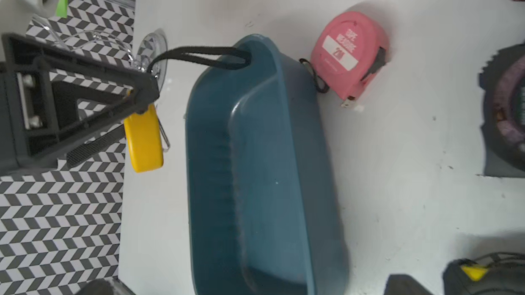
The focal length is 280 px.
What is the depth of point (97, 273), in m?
0.690
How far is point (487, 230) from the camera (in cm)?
16.3
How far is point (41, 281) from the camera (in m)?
0.628
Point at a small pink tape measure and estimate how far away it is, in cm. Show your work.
Position in the image: (348, 57)
Edge pixels: (320, 36), (374, 76)
Size in pixels = √((374 − 320)² + (76 − 36)²) = 67 px
Physical size ≈ 5.5 cm
Depth = focal length × physical size ÷ size in pixels = 280 × 5.5 ÷ 67 = 23.0 cm
